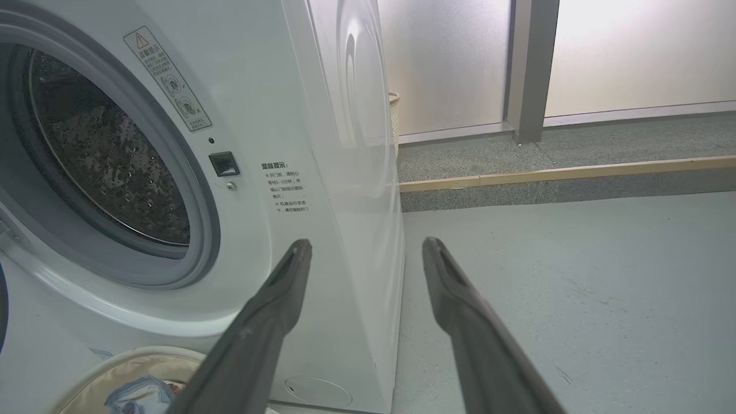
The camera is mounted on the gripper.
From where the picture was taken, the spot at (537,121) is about 1.007 metres away.
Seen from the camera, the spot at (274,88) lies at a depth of 0.197 metres.
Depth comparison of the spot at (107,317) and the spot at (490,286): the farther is the spot at (490,286).
